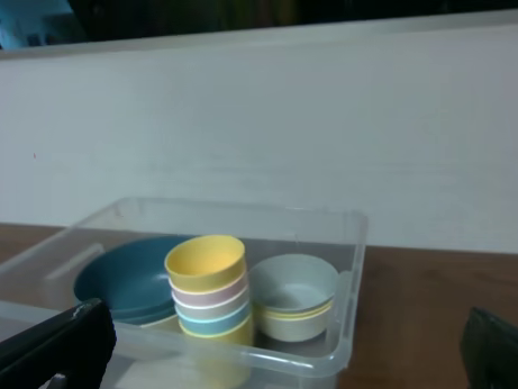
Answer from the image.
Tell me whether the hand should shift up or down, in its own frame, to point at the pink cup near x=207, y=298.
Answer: down
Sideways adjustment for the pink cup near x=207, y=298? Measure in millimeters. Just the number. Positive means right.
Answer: -66
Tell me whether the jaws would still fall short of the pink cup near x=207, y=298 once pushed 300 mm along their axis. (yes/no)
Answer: No.
